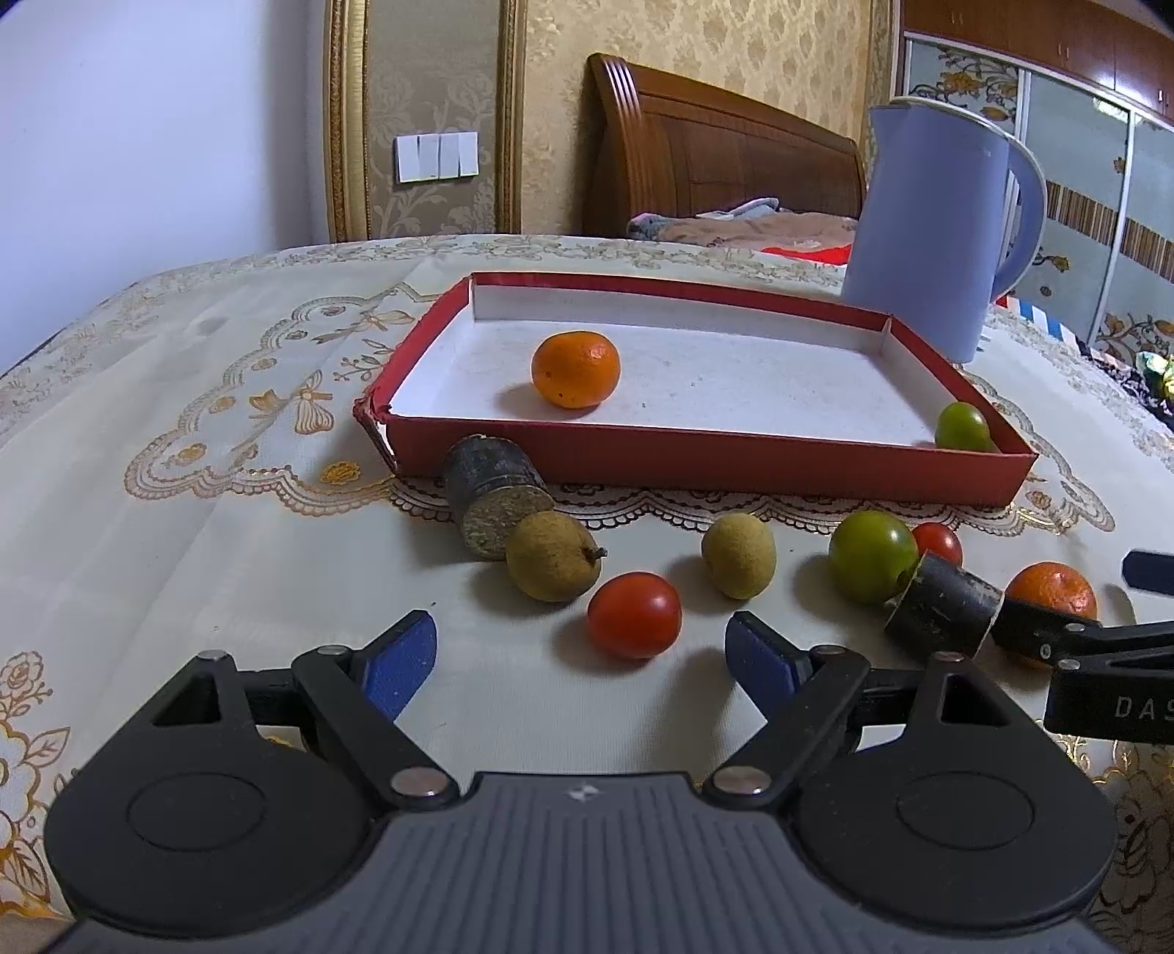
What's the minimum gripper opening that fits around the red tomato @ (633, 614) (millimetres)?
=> Looks like 27 millimetres.
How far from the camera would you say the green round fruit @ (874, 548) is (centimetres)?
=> About 17 centimetres from the camera.
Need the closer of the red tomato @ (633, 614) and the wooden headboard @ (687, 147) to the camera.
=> Pretty sure it's the red tomato.
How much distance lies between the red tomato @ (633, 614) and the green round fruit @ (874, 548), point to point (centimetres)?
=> Best guess: 9 centimetres.
